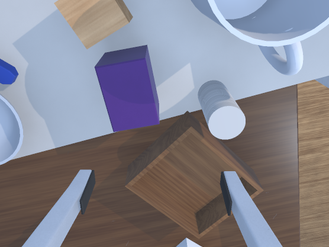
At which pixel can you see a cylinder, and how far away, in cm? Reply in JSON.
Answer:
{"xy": [221, 110], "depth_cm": 22.5}

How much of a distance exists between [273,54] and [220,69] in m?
0.061

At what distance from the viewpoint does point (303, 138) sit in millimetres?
1342

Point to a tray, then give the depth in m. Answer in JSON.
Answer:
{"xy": [188, 175], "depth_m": 0.329}

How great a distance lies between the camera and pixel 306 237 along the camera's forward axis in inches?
64.49

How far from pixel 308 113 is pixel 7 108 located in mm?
1288

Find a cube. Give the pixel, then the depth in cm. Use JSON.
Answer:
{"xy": [94, 10], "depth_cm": 21.2}

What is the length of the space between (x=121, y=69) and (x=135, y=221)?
21.7 cm

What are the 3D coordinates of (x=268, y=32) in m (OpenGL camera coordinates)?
(0.068, 0.059, -0.181)

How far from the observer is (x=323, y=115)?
1289 mm

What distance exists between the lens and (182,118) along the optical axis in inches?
11.46

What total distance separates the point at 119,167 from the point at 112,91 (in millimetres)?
124

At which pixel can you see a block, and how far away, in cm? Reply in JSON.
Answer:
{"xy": [128, 88], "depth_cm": 22.8}

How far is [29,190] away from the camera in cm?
33.7

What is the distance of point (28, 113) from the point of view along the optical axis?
292 mm

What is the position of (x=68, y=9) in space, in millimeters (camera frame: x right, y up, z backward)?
(-72, 85, -211)

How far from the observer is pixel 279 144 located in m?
0.318

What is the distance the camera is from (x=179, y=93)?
287 mm
